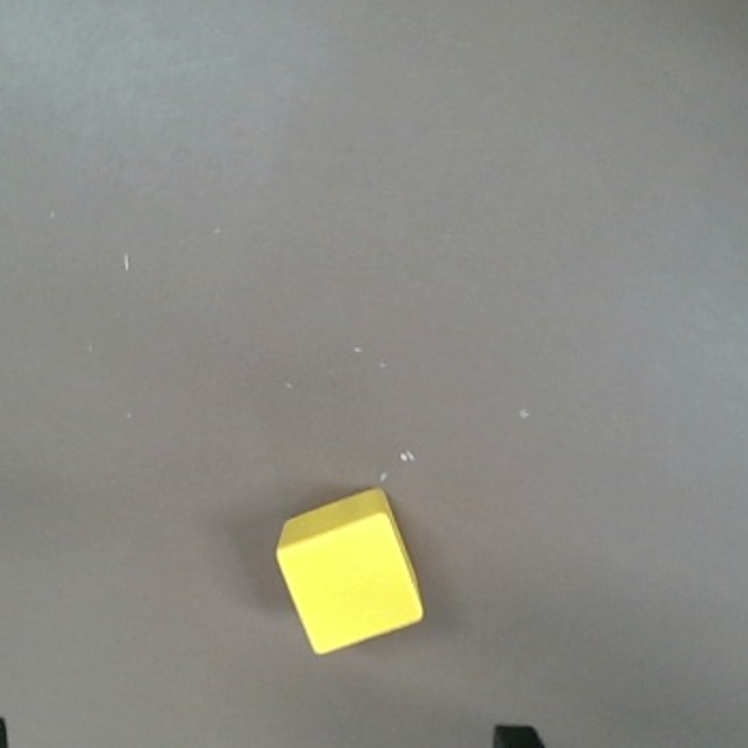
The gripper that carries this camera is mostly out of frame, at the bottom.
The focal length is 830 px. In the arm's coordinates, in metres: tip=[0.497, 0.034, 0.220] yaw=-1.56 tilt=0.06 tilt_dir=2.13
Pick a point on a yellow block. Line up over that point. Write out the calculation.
Yellow block: at (342, 553)
Where the gripper would land: (306, 507)
Offset right in the picture ≈ 0.017 m
Offset up in the picture ≈ -0.010 m
Picture right, in the arm's axes = (cos(yaw), sin(yaw)) = (cos(-1.56), sin(-1.56)) = (0.011, -1.000)
Picture up, in the arm's axes = (-sin(yaw), cos(yaw)) = (1.000, 0.011)
Move = offset right * picture right + offset up * picture up = 0.017 * (0.011, -1.000) + (-0.010) * (1.000, 0.011) = (-0.010, -0.017) m
Target = tip + move = (0.497, 0.034) + (-0.010, -0.017) = (0.487, 0.017) m
Length of the move = sqrt((-0.010)^2 + (-0.017)^2) = 0.01972 m
Lined up before the move (within 0.02 m)? 0.01972 < 0.02, so yes
